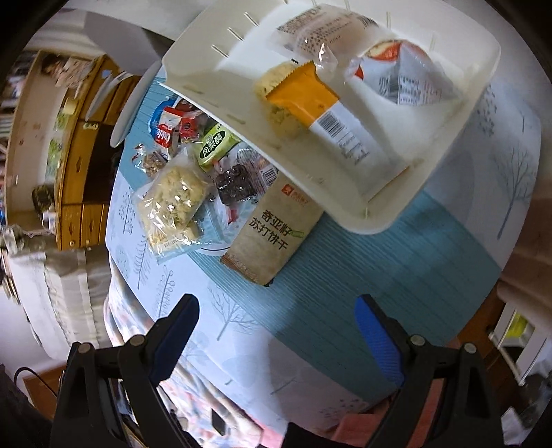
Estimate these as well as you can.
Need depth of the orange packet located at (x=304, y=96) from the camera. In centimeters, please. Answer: 14.4 centimeters
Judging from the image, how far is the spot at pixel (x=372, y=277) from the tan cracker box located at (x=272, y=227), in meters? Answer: 0.111 meters
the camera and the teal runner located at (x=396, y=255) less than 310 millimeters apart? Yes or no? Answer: yes
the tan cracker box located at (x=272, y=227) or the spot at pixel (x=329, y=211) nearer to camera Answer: the spot at pixel (x=329, y=211)
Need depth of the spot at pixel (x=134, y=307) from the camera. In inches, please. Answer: 21.9 inches
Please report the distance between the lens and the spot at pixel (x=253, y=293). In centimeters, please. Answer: 24.8 centimeters
